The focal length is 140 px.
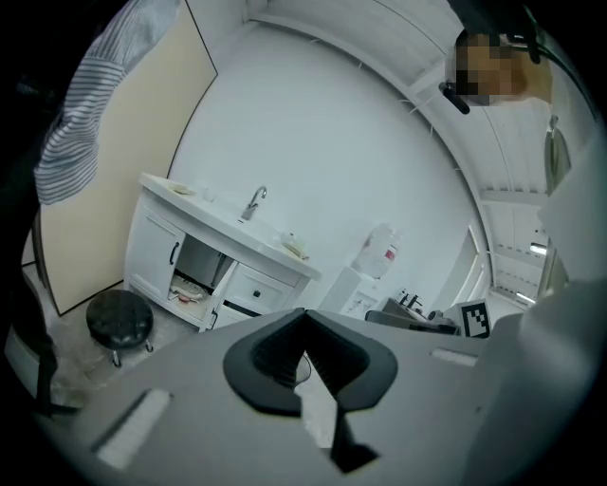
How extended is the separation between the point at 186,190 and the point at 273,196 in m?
0.580

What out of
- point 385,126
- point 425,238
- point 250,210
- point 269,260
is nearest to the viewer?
point 269,260

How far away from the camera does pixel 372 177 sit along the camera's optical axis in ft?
3.535

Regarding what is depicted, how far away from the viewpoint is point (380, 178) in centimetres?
109.1

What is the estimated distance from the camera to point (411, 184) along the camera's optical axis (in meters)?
1.152

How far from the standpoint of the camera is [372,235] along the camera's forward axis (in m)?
1.150

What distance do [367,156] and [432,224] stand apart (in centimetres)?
111.7

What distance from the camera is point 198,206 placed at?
0.509 metres

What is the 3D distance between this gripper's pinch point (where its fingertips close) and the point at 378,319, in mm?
143

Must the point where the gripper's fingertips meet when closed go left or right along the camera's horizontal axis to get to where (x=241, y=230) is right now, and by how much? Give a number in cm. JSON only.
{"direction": "left", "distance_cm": 26.2}

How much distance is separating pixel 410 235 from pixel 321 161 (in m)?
1.134

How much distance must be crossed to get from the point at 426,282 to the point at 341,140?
1.903 m

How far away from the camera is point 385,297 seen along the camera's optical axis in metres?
1.368

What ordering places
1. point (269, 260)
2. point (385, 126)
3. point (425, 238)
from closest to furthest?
point (269, 260)
point (385, 126)
point (425, 238)

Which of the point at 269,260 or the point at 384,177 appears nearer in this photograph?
the point at 269,260

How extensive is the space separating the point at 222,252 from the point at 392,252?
115.6cm

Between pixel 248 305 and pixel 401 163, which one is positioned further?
pixel 401 163

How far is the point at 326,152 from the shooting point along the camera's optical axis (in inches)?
38.78

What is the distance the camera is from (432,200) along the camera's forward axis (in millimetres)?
1243

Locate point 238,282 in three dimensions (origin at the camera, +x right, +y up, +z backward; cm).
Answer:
(-30.8, -19.9, -63.3)

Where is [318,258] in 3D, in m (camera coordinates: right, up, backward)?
(0.121, -0.144, -1.141)

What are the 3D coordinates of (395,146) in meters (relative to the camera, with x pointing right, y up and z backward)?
(0.867, 0.882, -1.055)

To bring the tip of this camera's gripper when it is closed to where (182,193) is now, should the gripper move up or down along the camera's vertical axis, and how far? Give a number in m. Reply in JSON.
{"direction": "up", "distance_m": 0.318}

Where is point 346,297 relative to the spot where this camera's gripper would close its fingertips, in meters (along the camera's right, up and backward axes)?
(0.321, -0.378, -0.906)

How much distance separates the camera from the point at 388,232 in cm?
105.0

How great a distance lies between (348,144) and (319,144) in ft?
0.815

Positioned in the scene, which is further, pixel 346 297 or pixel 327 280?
pixel 327 280
